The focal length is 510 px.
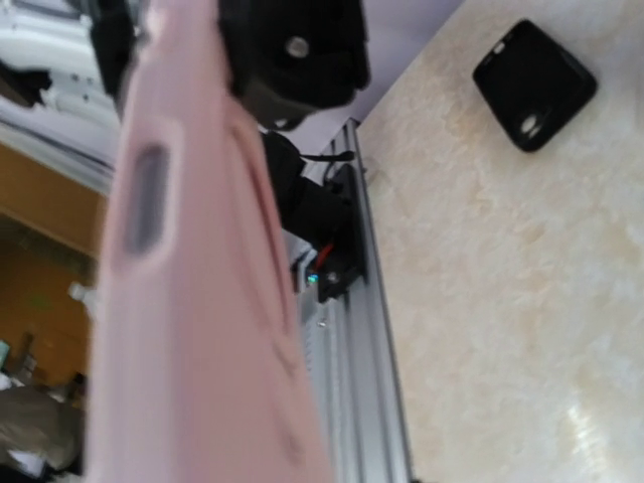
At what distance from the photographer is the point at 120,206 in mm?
58

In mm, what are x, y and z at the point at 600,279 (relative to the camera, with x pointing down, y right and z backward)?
(20, 155, -259)

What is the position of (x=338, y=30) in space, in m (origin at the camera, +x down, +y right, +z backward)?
(-0.077, 0.008, -0.180)

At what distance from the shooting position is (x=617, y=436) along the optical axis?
0.688 ft

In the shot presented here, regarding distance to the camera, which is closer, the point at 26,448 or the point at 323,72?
the point at 323,72

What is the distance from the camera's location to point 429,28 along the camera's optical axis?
643mm

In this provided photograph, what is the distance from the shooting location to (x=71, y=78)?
419 mm

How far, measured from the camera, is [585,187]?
0.297 m

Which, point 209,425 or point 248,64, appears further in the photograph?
point 248,64

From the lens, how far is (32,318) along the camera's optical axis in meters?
4.699

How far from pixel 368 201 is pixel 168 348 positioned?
0.521 meters

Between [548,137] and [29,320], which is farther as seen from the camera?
[29,320]

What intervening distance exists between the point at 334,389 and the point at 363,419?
5.6cm

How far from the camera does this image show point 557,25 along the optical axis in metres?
0.393

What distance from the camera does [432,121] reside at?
1.684 feet

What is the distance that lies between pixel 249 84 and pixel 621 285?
229mm

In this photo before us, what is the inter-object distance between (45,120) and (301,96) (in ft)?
2.241

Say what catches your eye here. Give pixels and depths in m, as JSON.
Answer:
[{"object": "case", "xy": [192, 303], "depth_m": 0.051}]
